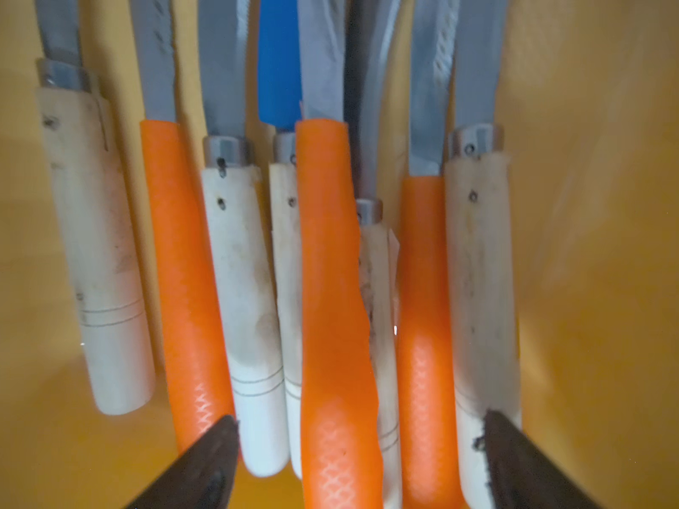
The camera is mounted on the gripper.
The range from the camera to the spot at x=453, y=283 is 105 mm.
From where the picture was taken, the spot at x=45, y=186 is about 123 mm away.
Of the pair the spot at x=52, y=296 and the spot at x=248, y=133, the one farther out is the spot at x=52, y=296.
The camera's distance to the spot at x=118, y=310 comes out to 127 mm.
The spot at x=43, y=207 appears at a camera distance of 124 mm.
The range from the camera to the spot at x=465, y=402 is 107 mm.
